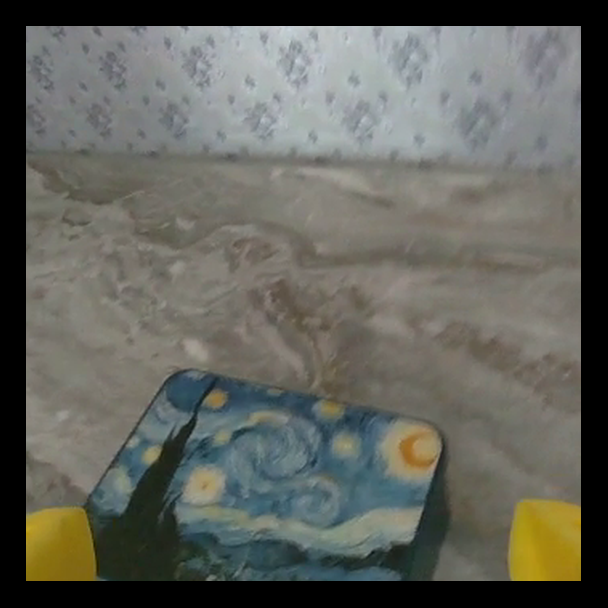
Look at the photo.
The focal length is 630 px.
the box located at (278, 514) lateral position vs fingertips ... 0.01 meters left
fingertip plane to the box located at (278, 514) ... 0.16 meters
